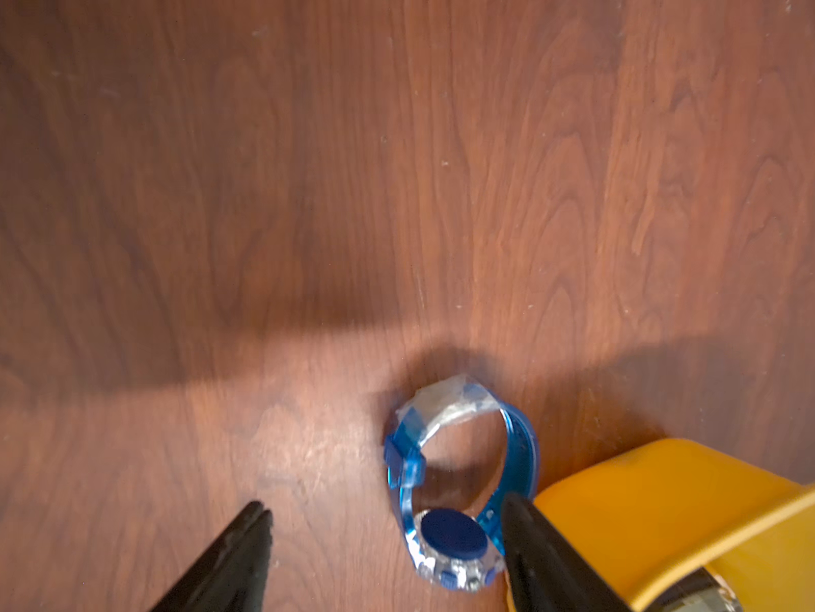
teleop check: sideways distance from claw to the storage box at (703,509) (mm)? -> 128 mm to the right
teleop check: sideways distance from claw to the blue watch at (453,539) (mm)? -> 27 mm to the right
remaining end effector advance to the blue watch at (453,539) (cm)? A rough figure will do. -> Roughly 3 cm
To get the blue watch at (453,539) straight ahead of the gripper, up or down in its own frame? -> Down
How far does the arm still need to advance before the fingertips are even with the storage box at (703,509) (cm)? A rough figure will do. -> Roughly 3 cm
